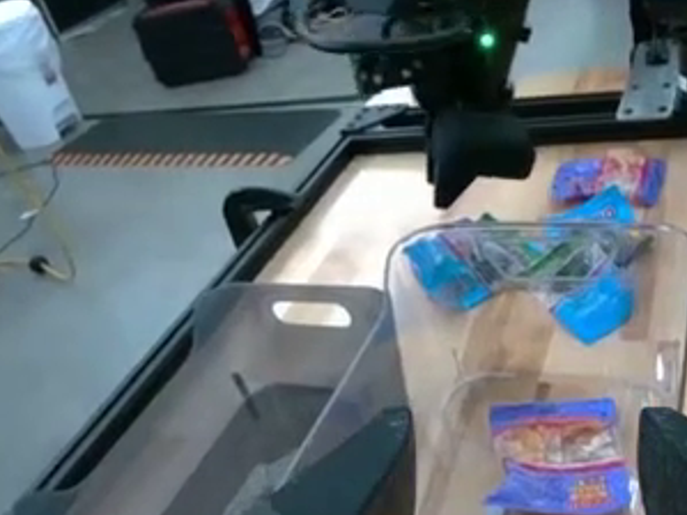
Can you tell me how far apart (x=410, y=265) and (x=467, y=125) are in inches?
6.68

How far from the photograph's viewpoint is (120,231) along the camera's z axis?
309.4cm

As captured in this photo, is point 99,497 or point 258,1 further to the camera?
point 258,1

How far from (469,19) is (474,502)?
282 mm

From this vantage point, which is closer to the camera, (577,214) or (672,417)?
(672,417)

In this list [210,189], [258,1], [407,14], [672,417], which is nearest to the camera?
[672,417]

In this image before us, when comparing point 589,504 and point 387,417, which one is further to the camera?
point 589,504

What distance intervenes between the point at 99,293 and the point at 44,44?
191.5 centimetres

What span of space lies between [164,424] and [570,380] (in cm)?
27.6

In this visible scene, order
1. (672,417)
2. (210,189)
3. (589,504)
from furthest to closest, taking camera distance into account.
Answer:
(210,189)
(589,504)
(672,417)

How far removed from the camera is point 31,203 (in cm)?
360.1

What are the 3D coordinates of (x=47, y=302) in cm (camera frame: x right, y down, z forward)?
(-101.2, 16.3, 276.7)

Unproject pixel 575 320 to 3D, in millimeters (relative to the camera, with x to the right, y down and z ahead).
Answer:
(155, 42, 480)

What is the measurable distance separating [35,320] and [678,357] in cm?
256.6

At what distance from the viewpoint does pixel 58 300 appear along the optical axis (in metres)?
2.760

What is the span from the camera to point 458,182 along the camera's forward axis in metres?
0.537

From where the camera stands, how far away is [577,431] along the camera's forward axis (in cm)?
39.6

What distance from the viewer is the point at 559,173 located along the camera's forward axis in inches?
25.59

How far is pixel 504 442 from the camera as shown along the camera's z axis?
0.400 meters

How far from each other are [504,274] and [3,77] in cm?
391.8

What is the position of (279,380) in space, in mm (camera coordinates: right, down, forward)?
(-42, 85, 520)

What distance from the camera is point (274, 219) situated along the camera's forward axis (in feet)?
2.331

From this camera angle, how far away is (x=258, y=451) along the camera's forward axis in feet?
1.571
